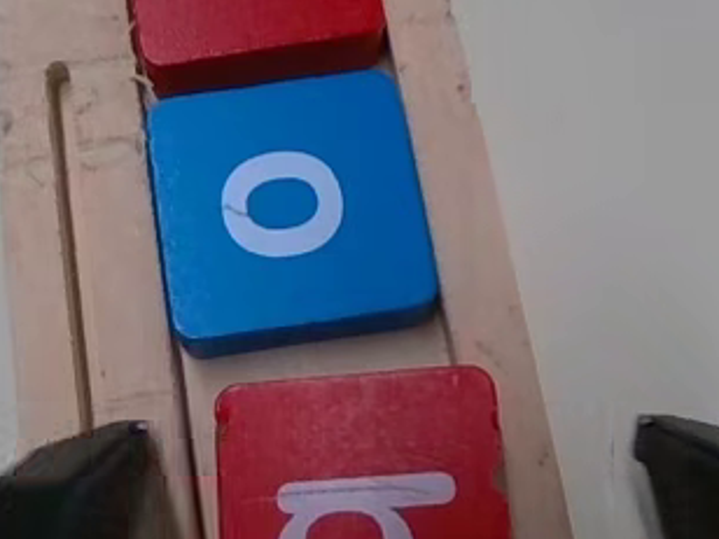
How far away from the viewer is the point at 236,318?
10.6 centimetres

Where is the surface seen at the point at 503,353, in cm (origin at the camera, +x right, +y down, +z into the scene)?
(1.7, 1.0, 11.0)

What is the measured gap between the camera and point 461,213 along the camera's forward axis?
0.385 feet

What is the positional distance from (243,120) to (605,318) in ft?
0.171

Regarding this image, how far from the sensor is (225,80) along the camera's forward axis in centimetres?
11.8

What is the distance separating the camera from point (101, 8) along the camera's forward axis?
126 millimetres

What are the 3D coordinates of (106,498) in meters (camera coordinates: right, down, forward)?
(-0.023, 0.021, 0.081)

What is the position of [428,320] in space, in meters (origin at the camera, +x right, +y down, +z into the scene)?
(0.008, 0.006, 0.112)

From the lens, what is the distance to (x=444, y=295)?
112mm

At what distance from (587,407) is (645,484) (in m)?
0.012

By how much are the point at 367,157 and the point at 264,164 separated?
0.040ft

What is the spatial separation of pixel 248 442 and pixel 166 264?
2.4 cm

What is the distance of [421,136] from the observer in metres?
0.121

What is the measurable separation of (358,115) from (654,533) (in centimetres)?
6.2

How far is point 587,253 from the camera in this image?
0.403 feet

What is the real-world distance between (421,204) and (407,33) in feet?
0.092

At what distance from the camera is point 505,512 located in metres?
0.094

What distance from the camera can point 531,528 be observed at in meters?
0.102
